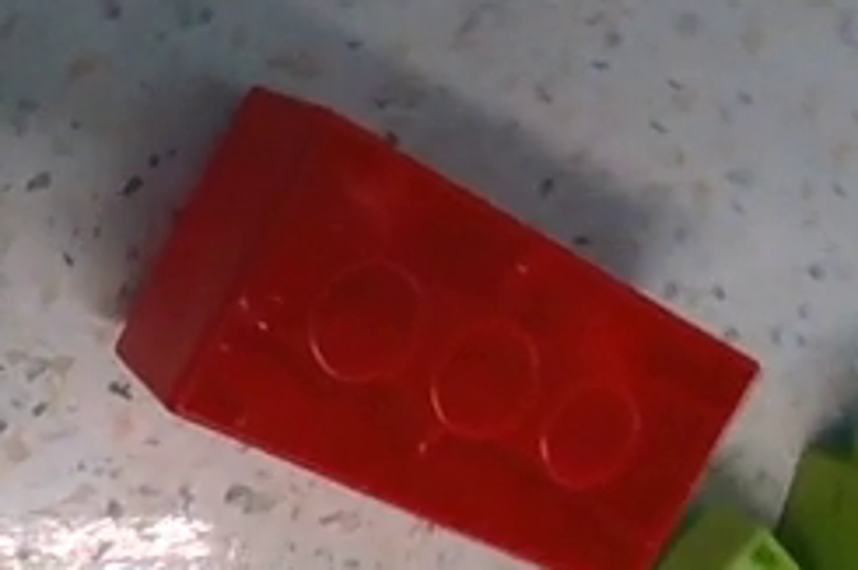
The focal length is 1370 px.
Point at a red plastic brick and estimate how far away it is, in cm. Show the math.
Location: (341, 309)
Edge pixels: (361, 492), (509, 218)
Apparent size = √((509 − 361)² + (492 − 218)²) = 311 px
True size ≈ 3.1 cm
Depth = focal length × true size / apparent size = 1370 × 3.1 / 311 = 13.7 cm
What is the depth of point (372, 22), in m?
0.147
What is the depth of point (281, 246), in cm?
12.7
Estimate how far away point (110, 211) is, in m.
0.143
